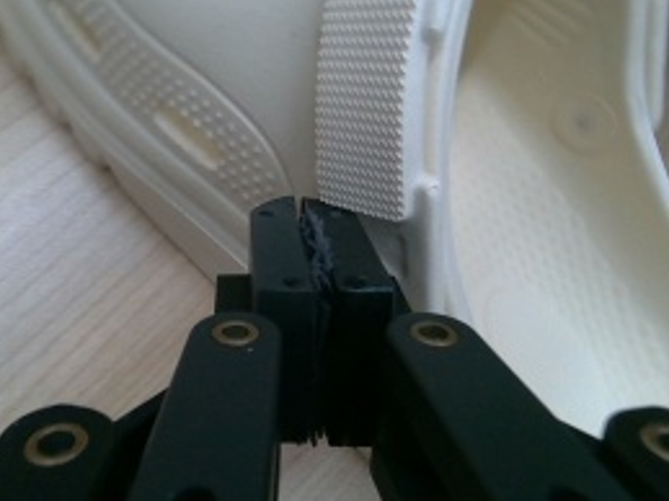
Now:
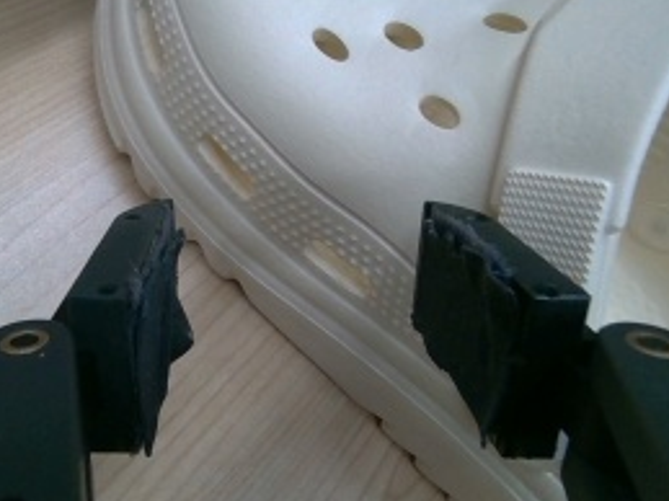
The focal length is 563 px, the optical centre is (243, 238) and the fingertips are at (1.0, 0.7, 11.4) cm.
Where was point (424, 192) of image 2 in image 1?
[256, 30]
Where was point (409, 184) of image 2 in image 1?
[241, 21]
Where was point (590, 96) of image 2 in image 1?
out of view
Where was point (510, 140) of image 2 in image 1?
out of view
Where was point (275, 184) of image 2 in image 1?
[116, 36]
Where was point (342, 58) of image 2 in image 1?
out of view
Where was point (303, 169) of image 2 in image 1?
[137, 12]
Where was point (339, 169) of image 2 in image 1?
[172, 8]
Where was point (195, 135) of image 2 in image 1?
out of view
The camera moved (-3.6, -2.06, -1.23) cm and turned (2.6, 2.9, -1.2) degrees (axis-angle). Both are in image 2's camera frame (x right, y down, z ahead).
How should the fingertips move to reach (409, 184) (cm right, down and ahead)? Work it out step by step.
Match in image 1: (241, 21)
Lens distortion: small
Without the rotation = (241, 21) rotated by (-2.6, -2.9, 1.2) degrees = (217, 49)
Shift in x = 217 − 409 = -192 px
Pixels from centre = 217 − 243 = -26 px
Depth = (focal length × move right − pixels from centre × move ahead) ÷ shift = (563 × (-3.6) − (-26) × (-1.23)) ÷ (-192) = (-2026.8 − 31.98) ÷ (-192) = -2058.78 ÷ (-192) = 10.7 cm
Right of the camera = (x − centre x) × depth ÷ focal length = (409 − 243) × 10.7 ÷ 563 = 3.2 cm
Down from the camera = (y − centre y) × depth ÷ focal length = (184 − 238) × 10.7 ÷ 563 = -1.0 cm
From the fingertips = (right, down, depth) − fingertips = (3.2, -1.0, 10.7) − (1.0, 0.7, 11.4) = (2.2, -1.7, -0.7) cm
Between the fingers? no
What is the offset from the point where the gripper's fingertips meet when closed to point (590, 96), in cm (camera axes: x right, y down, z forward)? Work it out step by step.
Match in image 1: out of view, so can't triangulate
Estimated depth ≈ 9.6 cm
Right of the camera = (x − centre x) × depth ÷ focal length = (590 − 243) × 9.6 ÷ 563 = 5.9 cm
Down from the camera = (y − centre y) × depth ÷ focal length = (96 − 238) × 9.6 ÷ 563 = -2.4 cm
From the fingertips = (right, down, depth) − fingertips = (5.9, -2.4, 9.6) − (1.0, 0.7, 11.4) = (4.9, -3.1, -1.8) cm
Between the fingers? no
